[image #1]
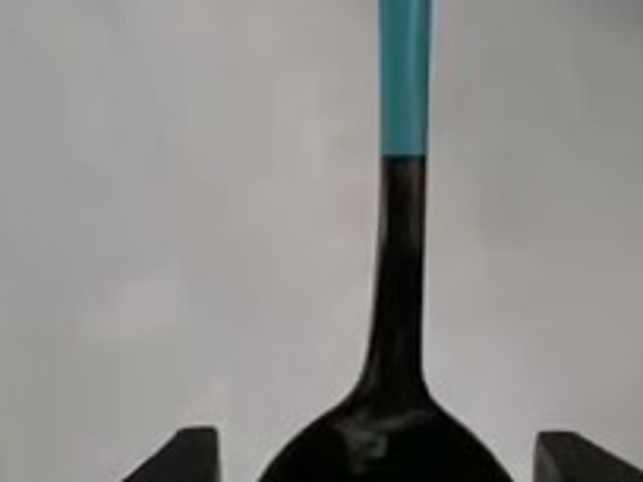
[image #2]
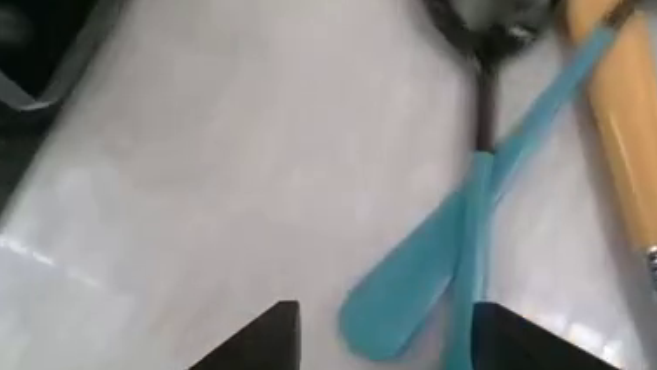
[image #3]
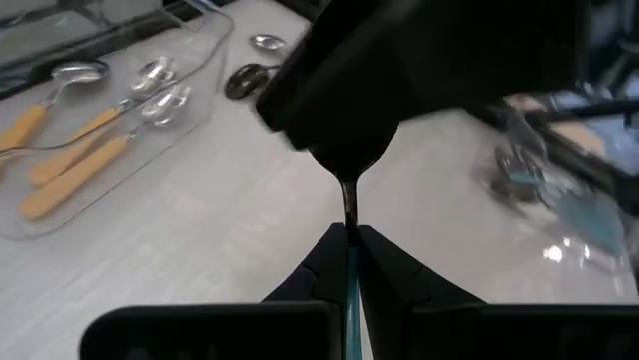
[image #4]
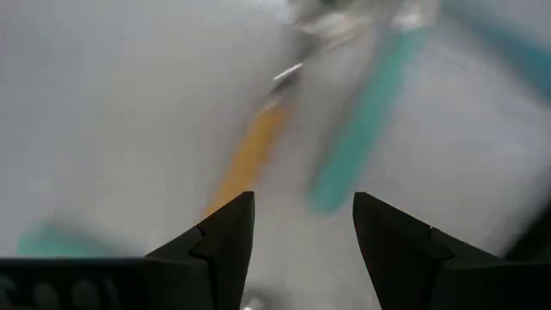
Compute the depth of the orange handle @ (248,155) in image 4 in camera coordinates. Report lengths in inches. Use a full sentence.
The depth of the orange handle @ (248,155) in image 4 is 6.5 inches.

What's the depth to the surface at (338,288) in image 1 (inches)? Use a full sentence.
The image puts the surface at (338,288) in image 1 at a depth of 11.5 inches.

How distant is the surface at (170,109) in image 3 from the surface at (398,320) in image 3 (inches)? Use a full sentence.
The surface at (398,320) in image 3 and the surface at (170,109) in image 3 sit about 14.5 inches from each other.

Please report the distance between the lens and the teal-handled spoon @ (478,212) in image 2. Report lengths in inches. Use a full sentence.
Seen from the camera, the teal-handled spoon @ (478,212) in image 2 lies at a depth of 5.1 inches.

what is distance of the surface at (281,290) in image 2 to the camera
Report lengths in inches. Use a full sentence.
Looking through the camera, the surface at (281,290) in image 2 is about 5.1 inches away.

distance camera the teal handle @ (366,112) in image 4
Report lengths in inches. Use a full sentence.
Along the camera's viewing axis, the teal handle @ (366,112) in image 4 is 6.0 inches out.

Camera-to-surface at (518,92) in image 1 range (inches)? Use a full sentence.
The camera depth at the surface at (518,92) in image 1 is 11.1 inches.

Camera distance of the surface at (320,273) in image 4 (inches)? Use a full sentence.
Relative to the camera, the surface at (320,273) in image 4 sits at a depth of 7.6 inches.

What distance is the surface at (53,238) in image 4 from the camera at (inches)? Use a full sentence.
The distance from the camera to the surface at (53,238) in image 4 comes out to 7.5 inches.

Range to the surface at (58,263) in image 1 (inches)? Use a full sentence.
The surface at (58,263) in image 1 lies at roughly 13.1 inches from the camera.

